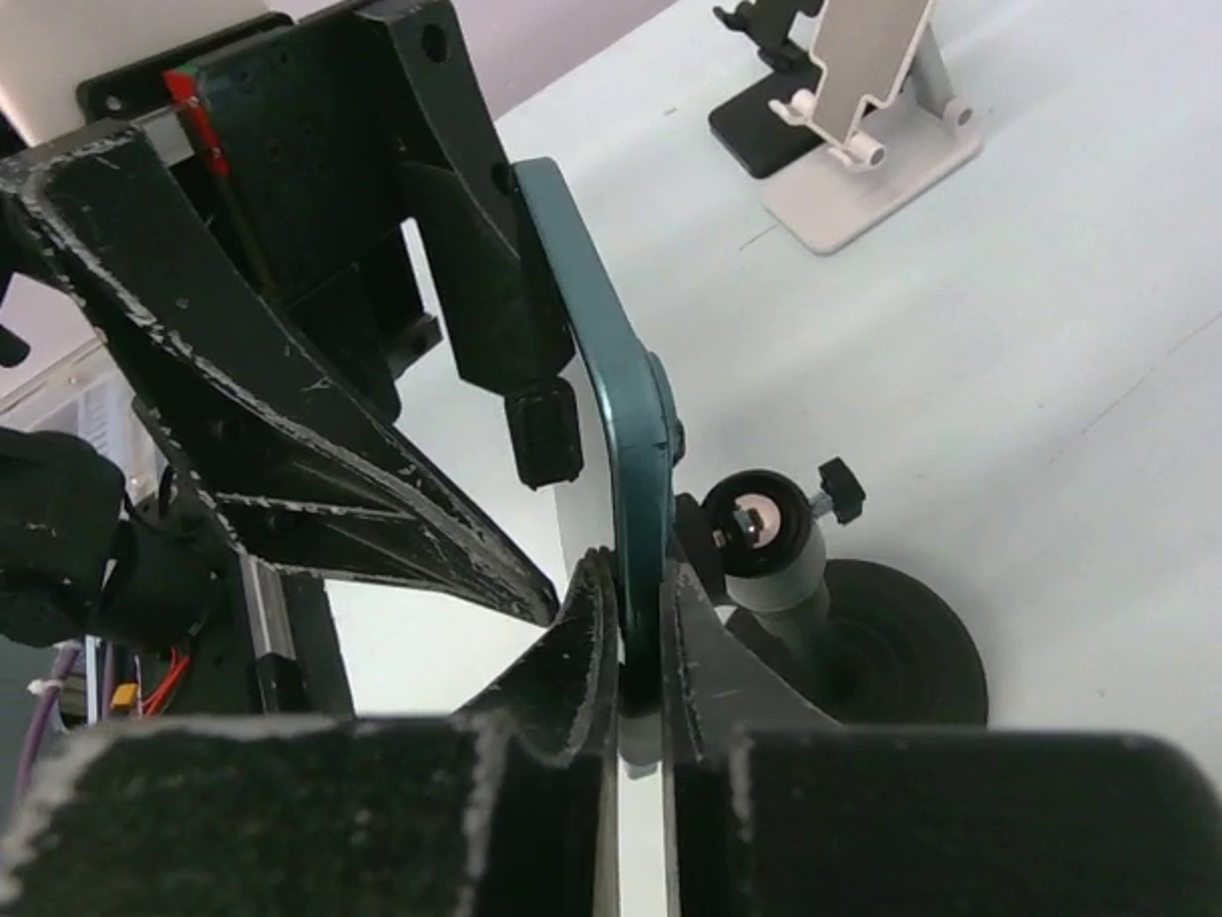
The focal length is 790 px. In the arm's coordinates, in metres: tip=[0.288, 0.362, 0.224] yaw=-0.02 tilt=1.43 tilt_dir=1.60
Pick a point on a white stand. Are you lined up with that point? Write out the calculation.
White stand: at (877, 55)
Spot straight below the gripper: (814, 775)
Error right in the picture ≈ 0.078 m
Error up in the picture ≈ 0.302 m
Picture right, in the arm's axes = (cos(yaw), sin(yaw)) = (cos(-0.02), sin(-0.02)) = (1.000, -0.020)
Picture up, in the arm's axes = (-sin(yaw), cos(yaw)) = (0.020, 1.000)
Move = error right × picture right + error up × picture up = 0.078 × (1.000, -0.020) + 0.302 × (0.020, 1.000) = (0.084, 0.300) m
Target = tip + move = (0.288, 0.362) + (0.084, 0.300) = (0.372, 0.662) m
Distance to move = √(0.084² + 0.300²) = 0.312 m
Lined up (within 0.02 m)? 0.312 ≥ 0.02, so no
